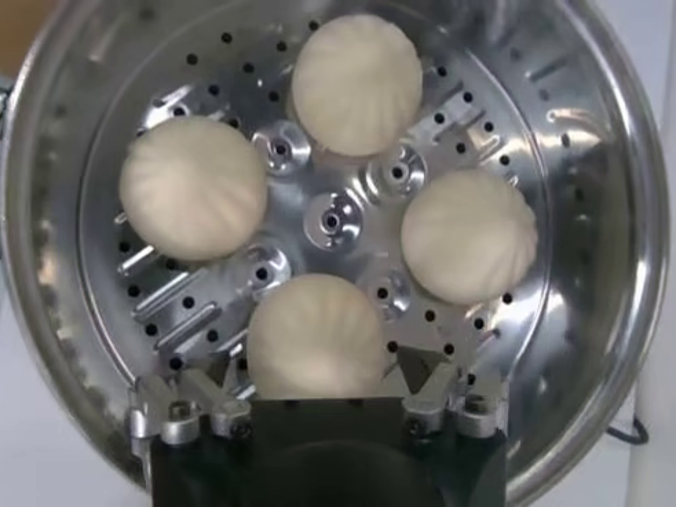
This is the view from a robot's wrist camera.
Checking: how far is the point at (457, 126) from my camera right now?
11.3 inches
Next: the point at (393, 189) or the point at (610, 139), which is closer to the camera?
The point at (610, 139)
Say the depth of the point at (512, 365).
10.3 inches
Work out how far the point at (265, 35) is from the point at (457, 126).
5.1 inches
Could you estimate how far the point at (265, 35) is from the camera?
10.7 inches
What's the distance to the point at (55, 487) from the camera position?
13.9 inches
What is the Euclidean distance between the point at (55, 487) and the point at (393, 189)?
14.2 inches
